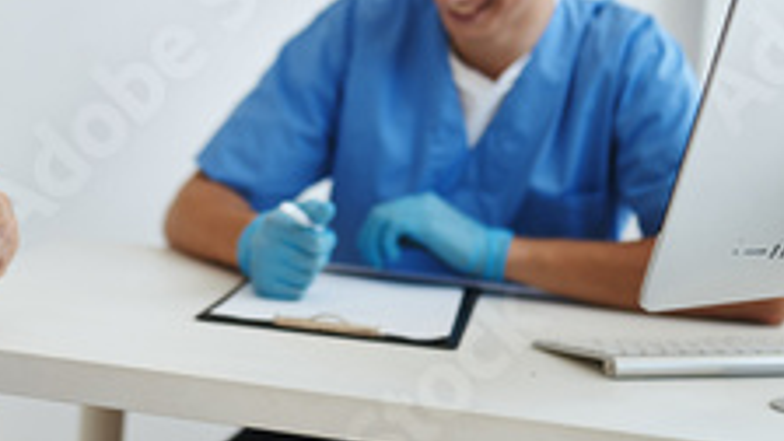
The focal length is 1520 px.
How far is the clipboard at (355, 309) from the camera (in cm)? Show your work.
Opposite edges: (225, 294), (468, 322)
Physical size ≈ 24.2 cm
Apparent size = √((468 − 225)² + (322 − 294)²) = 245 px
Distance from the camera = focal length × physical size / apparent size = 1520 × 24.2 / 245 = 150.1 cm
